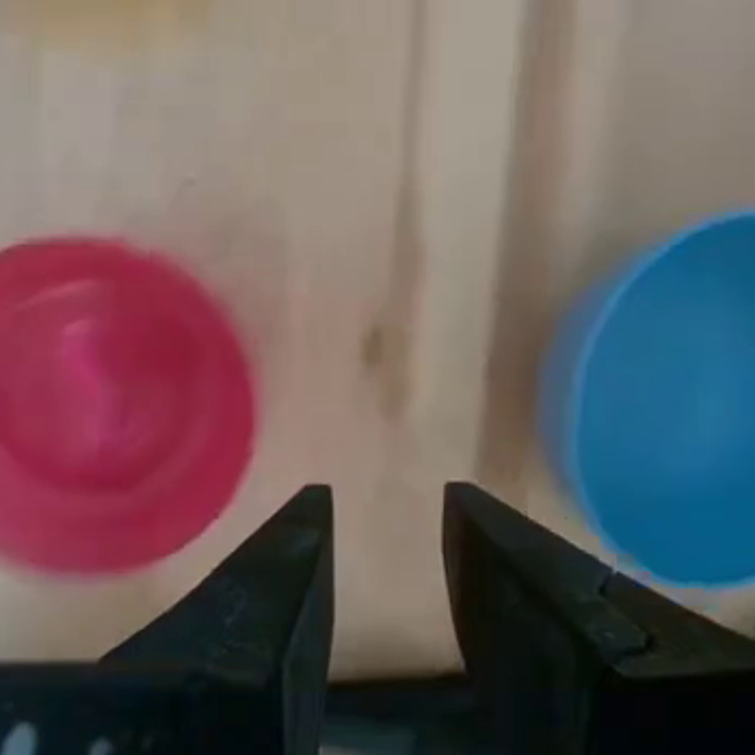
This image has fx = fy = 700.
The gripper lines up with the blue bowl at (723, 390) by moving to the right.
The side of the image the blue bowl at (723, 390) must move toward to reach the red bowl at (78, 405) is the left.
